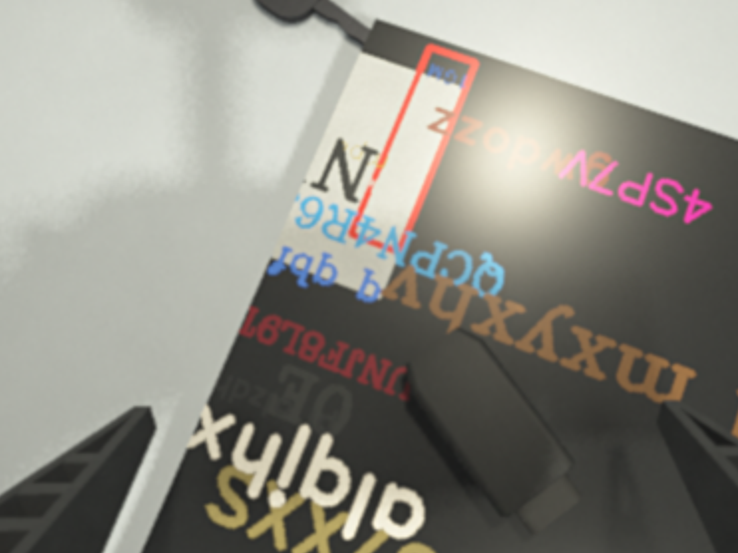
The z-distance from the camera to the book at (589, 323) is 136 millimeters.
With respect to the gripper tips, the lateral displacement of the book at (589, 323) is 46 millimeters right.
The gripper, to aim squarely at the spot at (40, 44), must move in the image up.
In gripper coordinates, the vertical delta from the gripper's pointing axis to the spot at (374, 52) is 61 millimeters up.
From the lens, the spot at (374, 52) is about 150 millimeters away.
Measured sideways from the fingers, the position of the spot at (40, 44) is 125 millimeters left.
